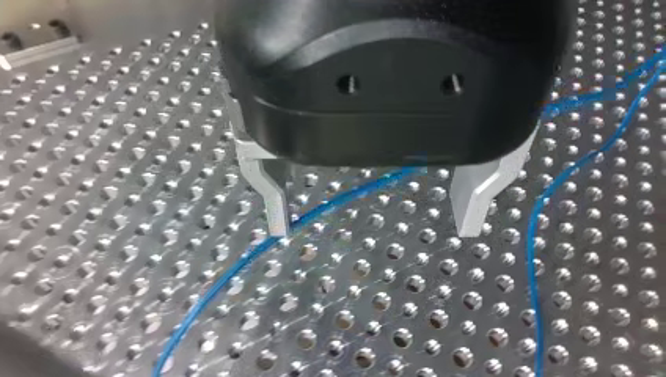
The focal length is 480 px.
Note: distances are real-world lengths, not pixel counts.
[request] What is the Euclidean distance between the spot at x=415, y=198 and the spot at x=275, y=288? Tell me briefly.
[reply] 9.1 cm
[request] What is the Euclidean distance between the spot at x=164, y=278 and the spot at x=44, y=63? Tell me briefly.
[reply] 18.1 cm
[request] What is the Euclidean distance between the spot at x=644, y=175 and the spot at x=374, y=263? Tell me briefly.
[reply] 17.2 cm
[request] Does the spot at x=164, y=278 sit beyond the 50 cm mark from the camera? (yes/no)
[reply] No
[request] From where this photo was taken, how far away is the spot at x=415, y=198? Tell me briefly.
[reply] About 26.5 cm from the camera.
